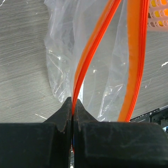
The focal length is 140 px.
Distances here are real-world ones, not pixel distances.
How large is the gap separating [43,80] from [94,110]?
16.7 cm

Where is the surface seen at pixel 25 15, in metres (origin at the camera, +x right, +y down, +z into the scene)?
(-0.116, -0.135, 0.264)

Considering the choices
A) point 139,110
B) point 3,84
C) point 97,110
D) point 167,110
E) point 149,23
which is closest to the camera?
point 3,84

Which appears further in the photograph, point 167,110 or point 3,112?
point 167,110

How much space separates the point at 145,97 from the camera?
446 mm

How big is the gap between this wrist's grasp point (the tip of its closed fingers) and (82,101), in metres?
0.219

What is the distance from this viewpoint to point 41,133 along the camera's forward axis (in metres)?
0.032

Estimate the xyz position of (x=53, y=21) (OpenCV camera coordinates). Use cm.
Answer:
(-6.4, -13.3, 28.7)

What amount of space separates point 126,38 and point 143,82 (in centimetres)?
14.8

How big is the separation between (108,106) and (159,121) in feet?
0.735

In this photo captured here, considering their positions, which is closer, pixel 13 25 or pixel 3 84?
pixel 13 25

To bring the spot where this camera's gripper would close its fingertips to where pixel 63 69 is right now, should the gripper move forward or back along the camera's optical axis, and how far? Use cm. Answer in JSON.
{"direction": "forward", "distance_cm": 17.5}

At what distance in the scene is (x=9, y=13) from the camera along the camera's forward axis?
9.96 inches

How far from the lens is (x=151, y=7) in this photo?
282mm

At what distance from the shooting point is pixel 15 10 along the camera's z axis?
0.836ft

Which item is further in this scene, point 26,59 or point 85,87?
point 85,87

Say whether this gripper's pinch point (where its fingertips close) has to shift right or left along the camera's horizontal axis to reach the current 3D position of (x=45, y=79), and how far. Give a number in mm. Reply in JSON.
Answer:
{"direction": "left", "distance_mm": 77}

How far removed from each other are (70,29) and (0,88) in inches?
7.99

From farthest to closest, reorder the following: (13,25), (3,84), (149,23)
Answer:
(149,23), (3,84), (13,25)

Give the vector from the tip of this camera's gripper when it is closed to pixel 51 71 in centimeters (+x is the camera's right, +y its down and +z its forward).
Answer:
(-6.2, -4.6, 16.6)

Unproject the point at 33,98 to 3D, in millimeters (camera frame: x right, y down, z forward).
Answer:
(-120, 34, 317)

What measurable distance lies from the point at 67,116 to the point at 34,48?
238 mm

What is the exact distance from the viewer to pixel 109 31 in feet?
1.108

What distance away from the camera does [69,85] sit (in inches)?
13.38

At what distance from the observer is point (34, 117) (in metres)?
0.332

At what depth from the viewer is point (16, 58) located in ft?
0.917

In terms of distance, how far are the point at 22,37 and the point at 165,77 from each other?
1.412ft
